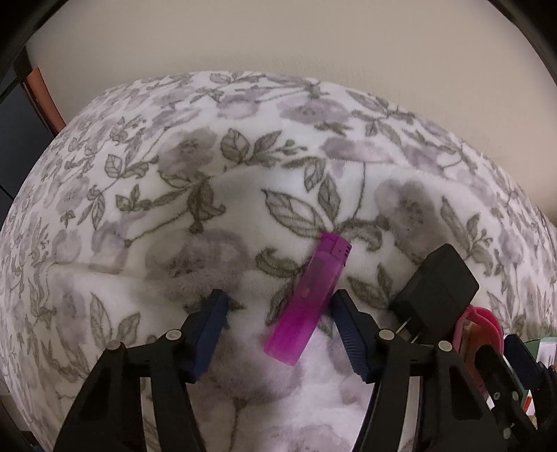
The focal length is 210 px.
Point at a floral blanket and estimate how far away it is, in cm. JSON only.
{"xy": [167, 181], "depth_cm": 16.2}
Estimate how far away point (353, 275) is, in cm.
12.7
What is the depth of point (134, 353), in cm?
6.3
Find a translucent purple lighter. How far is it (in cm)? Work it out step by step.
Location: (313, 295)
Endpoints: (293, 290), (327, 307)
Span in pixels = √((327 − 293)² + (307 − 290)²) = 38 px
Physical span ≈ 2.2 cm
Depth = focal length × physical span ÷ span in pixels = 210 × 2.2 ÷ 38 = 12.2 cm
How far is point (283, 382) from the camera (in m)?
0.102
